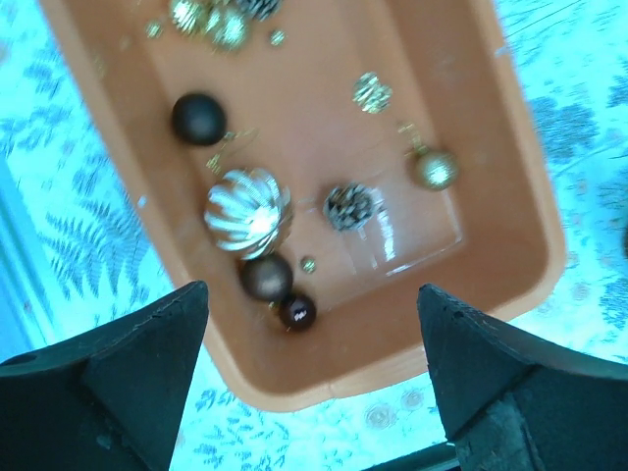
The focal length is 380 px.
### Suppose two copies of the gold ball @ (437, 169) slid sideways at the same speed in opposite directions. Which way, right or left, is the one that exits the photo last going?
left

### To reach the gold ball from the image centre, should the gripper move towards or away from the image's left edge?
away from

